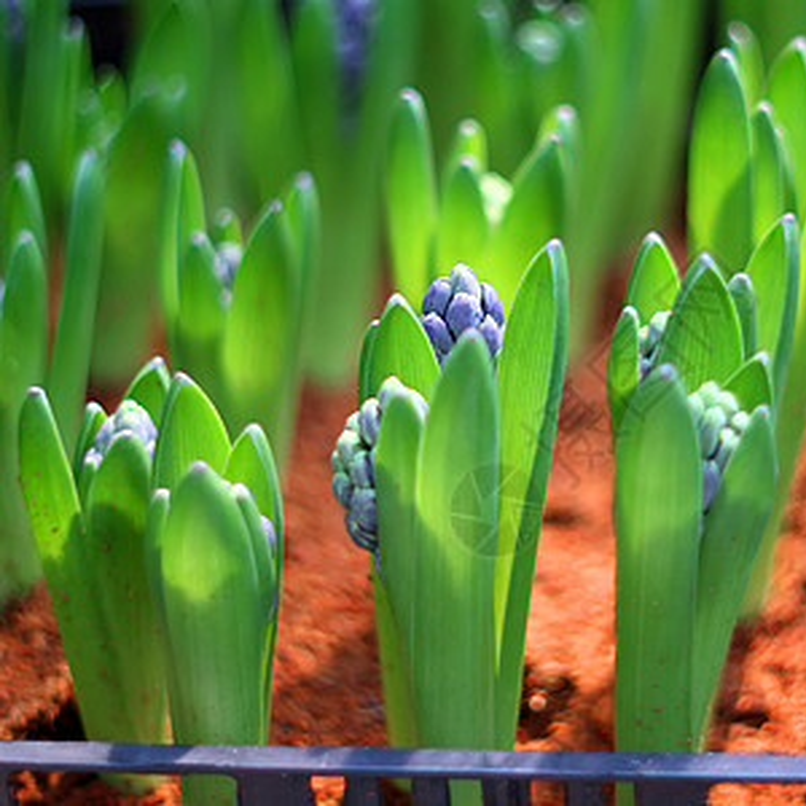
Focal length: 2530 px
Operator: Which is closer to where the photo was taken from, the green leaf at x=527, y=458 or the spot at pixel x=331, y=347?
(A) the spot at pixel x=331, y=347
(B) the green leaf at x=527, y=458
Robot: (B) the green leaf at x=527, y=458
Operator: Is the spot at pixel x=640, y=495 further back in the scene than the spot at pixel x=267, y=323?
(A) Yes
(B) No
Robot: (B) No
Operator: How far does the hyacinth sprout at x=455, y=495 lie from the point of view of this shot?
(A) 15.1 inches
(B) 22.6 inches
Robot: (B) 22.6 inches
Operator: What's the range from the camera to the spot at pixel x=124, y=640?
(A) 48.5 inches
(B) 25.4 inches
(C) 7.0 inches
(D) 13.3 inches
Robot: (B) 25.4 inches
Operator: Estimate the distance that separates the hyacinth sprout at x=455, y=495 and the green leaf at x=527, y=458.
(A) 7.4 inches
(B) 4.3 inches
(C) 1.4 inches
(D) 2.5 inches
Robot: (C) 1.4 inches
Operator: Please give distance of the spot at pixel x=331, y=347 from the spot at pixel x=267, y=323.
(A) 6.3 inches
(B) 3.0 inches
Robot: (A) 6.3 inches
